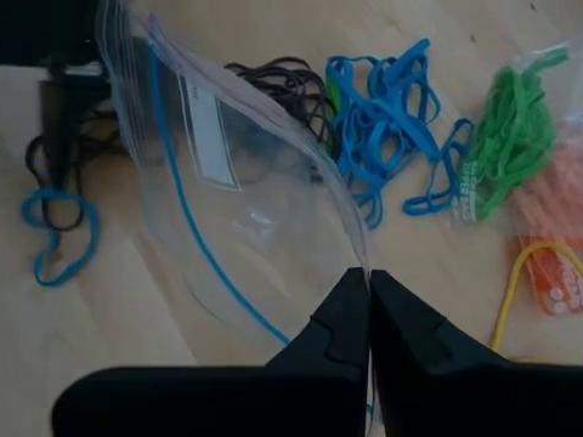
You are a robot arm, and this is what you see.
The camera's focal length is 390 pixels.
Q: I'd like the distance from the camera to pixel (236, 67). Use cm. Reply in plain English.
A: Measured from the camera, pixel (236, 67) is 30.4 cm away.
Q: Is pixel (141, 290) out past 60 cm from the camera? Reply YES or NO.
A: NO
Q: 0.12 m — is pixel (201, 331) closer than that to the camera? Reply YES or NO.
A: NO
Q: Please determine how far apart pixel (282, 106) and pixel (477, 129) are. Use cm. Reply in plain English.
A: The estimated distance from pixel (477, 129) to pixel (282, 106) is 14.3 cm.
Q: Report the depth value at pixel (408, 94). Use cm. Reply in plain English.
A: Along the camera's viewing axis, pixel (408, 94) is 30.5 cm out.
